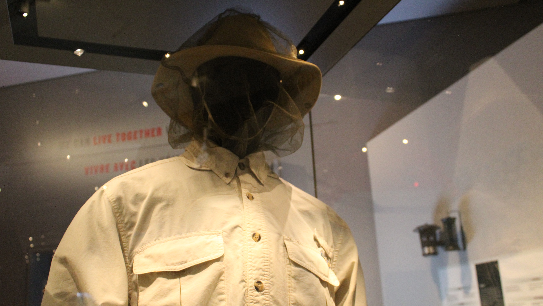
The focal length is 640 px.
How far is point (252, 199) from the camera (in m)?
1.258
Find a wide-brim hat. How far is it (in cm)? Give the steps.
Position in the image: (235, 44)
Opposite edges: (157, 71), (315, 66)
Size in pixels = √((315 − 157)² + (71 − 66)²) = 158 px
True size ≈ 32.4 cm
Distance from the camera = focal length × true size / size in pixels = 640 × 32.4 / 158 = 131.2 cm
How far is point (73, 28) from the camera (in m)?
1.288
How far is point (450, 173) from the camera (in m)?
1.689
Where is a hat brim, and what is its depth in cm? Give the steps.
Position in the image: (273, 59)
Opposite edges: (164, 57), (321, 79)
Size in pixels = √((321 − 164)² + (79 − 57)²) = 159 px
True size ≈ 32.6 cm
Distance from the camera = focal length × true size / size in pixels = 640 × 32.6 / 159 = 131.2 cm
